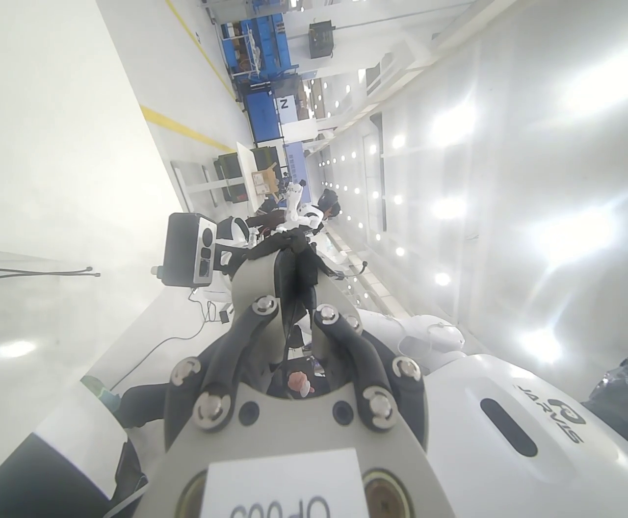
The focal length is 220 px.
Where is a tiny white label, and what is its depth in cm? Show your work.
Pixel: (321, 484)
Opposite edges: (206, 483), (361, 483)
Size in pixels = 361 - 206 = 155 px
Real size ≈ 3.4 cm
Distance from the camera = focal length * real size / size in pixels = 220 * 3.4 / 155 = 4.8 cm
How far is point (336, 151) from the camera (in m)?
7.213
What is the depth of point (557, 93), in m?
2.917
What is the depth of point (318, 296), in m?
0.102
